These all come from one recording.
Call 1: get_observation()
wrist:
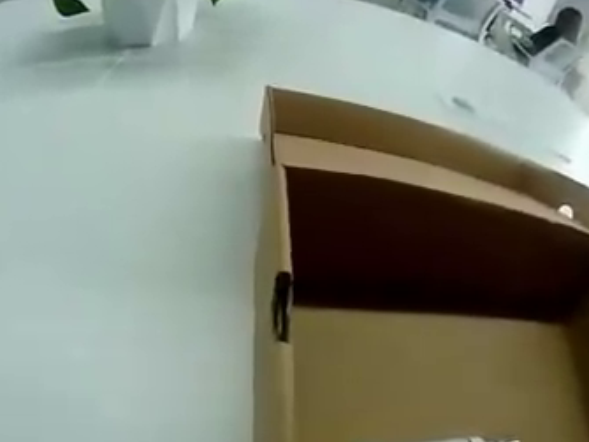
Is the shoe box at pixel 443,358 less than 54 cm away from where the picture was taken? Yes
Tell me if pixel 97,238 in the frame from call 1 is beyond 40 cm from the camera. No
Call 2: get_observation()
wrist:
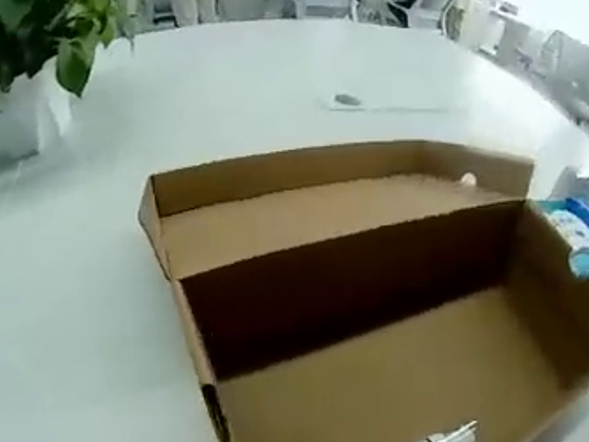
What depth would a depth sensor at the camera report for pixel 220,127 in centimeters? 48.0 cm
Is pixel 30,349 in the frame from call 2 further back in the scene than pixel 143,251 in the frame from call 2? No
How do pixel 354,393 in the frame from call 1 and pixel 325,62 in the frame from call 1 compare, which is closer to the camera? Pixel 354,393 in the frame from call 1
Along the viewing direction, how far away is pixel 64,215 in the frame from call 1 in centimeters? 24.5 cm
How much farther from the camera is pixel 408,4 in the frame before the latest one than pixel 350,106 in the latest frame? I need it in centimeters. 189.2 cm
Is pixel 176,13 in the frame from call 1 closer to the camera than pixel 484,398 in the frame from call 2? No
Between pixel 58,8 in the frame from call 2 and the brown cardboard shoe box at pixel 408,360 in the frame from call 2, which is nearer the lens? The brown cardboard shoe box at pixel 408,360 in the frame from call 2
